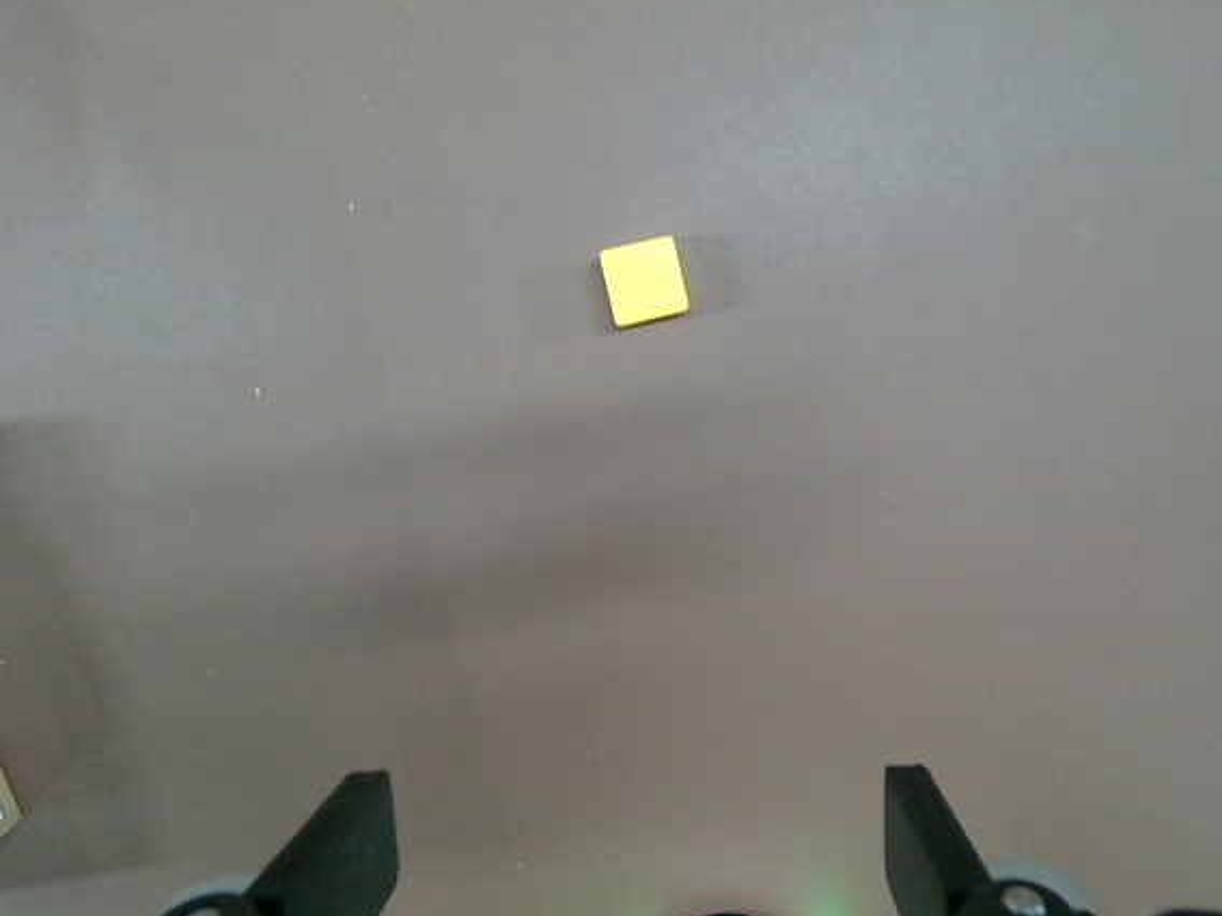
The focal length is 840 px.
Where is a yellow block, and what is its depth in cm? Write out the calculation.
Pixel: (643, 279)
Endpoints: (636, 244), (653, 320)
Size in pixels = sqrt((653 - 636)**2 + (320 - 244)**2) = 78 px
Physical size ~ 5.1 cm
Distance from the camera = focal length * physical size / size in pixels = 840 * 5.1 / 78 = 54.9 cm
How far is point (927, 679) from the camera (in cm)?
66.3
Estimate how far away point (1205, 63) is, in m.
0.55
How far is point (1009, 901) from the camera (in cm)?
10.3
